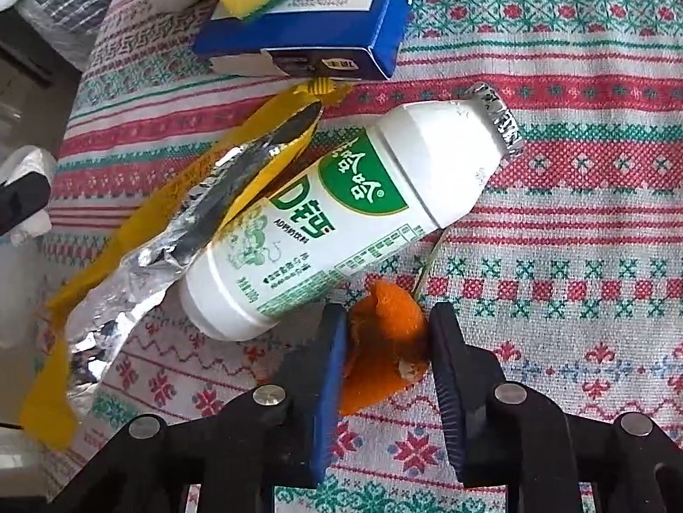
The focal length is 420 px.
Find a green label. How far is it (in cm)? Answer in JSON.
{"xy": [354, 175], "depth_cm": 11.0}
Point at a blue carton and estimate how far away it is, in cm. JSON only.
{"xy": [343, 25], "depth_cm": 13.9}
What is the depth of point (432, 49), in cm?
15.4
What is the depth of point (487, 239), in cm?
13.2
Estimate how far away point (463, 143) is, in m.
0.105
